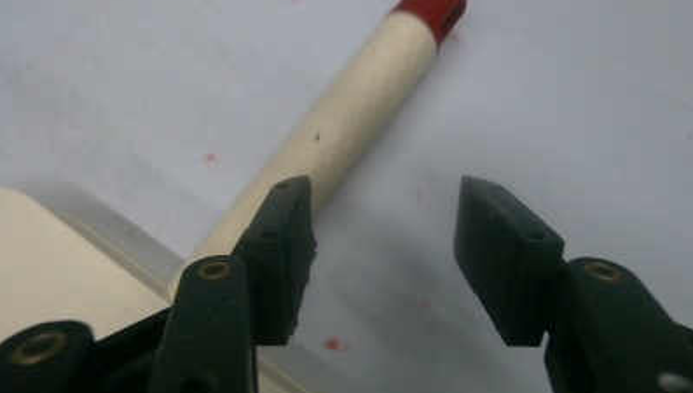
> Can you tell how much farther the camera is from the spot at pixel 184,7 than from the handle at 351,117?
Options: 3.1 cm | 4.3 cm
3.1 cm
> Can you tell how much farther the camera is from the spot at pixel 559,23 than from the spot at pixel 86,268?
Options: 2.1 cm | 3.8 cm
3.8 cm
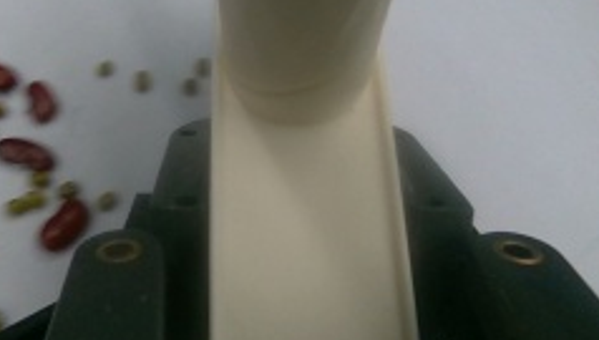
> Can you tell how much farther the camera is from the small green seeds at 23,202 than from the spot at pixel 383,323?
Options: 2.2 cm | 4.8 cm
4.8 cm
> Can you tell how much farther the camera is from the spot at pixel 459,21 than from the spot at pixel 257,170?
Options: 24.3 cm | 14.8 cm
14.8 cm
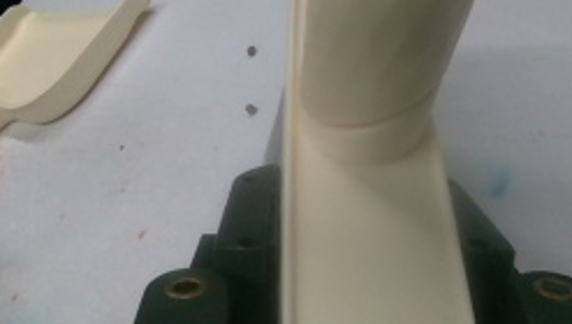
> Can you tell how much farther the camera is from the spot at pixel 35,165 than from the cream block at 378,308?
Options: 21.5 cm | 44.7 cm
21.5 cm
